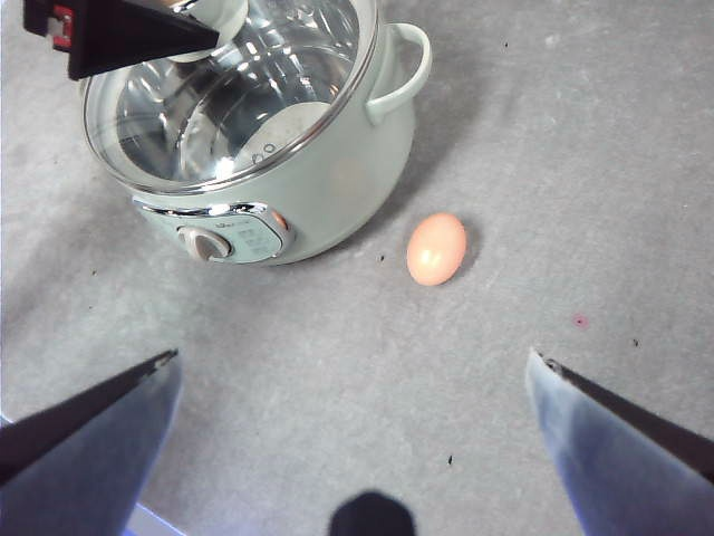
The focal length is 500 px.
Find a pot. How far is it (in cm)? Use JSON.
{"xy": [324, 169], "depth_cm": 33.8}
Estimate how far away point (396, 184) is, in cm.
44.5
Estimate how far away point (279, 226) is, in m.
0.356
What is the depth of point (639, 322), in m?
0.343
